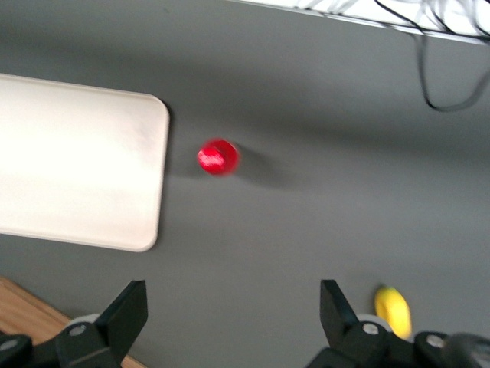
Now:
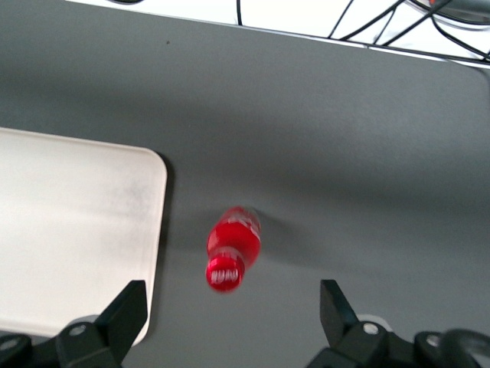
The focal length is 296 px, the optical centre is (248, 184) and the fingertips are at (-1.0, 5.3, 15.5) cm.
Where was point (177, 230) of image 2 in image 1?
[177, 160]
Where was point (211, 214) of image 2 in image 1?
[204, 147]
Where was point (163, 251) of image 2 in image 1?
[166, 177]
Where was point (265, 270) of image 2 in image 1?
[246, 192]
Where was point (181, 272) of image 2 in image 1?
[180, 192]
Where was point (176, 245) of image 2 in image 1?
[176, 173]
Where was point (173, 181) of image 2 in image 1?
[173, 121]
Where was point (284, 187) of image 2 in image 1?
[260, 126]
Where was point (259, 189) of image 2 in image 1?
[241, 128]
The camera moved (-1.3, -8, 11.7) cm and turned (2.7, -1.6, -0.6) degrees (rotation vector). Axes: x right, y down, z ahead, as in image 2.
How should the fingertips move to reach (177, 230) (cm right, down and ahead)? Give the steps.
In image 1: (177, 160)
Lens distortion: small
Without the rotation = (177, 160) rotated by (-2.7, 1.6, 0.6) degrees = (186, 173)
Parallax in y = 173 − 230 = -57 px
Pixels from centre = 173 − 184 = -11 px
Depth = (focal length × move down − pixels from centre × move ahead) ÷ parallax = (296 × (-8) − (-11) × 11.7) ÷ (-57) = (-2368 − (-128.7)) ÷ (-57) = -2239.3 ÷ (-57) = 39.3 cm
Right of the camera = (x − centre x) × depth ÷ focal length = (177 − 248) × 39.3 ÷ 296 = -9.4 cm
Down from the camera = (y − centre y) × depth ÷ focal length = (230 − 184) × 39.3 ÷ 296 = 6.1 cm
From the fingertips = (right, down, depth) − fingertips = (-9.4, 6.1, 39.3) − (-1.0, 5.3, 15.5) = (-8.4, 0.8, 23.8) cm
Between the fingers? no
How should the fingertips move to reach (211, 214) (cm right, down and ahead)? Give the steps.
In image 1: (204, 147)
Lens distortion: small
Without the rotation = (204, 147) rotated by (-2.7, 1.6, 0.6) degrees = (213, 161)
Parallax in y = 161 − 214 = -53 px
Pixels from centre = 161 − 184 = -23 px
Depth = (focal length × move down − pixels from centre × move ahead) ÷ parallax = (296 × (-8) − (-23) × 11.7) ÷ (-53) = (-2368 − (-269.1)) ÷ (-53) = -2098.9 ÷ (-53) = 39.6 cm
Right of the camera = (x − centre x) × depth ÷ focal length = (211 − 248) × 39.6 ÷ 296 = -5.0 cm
Down from the camera = (y − centre y) × depth ÷ focal length = (214 − 184) × 39.6 ÷ 296 = 4.0 cm
From the fingertips = (right, down, depth) − fingertips = (-5.0, 4.0, 39.6) − (-1.0, 5.3, 15.5) = (-4.0, -1.3, 24.1) cm
Between the fingers? no
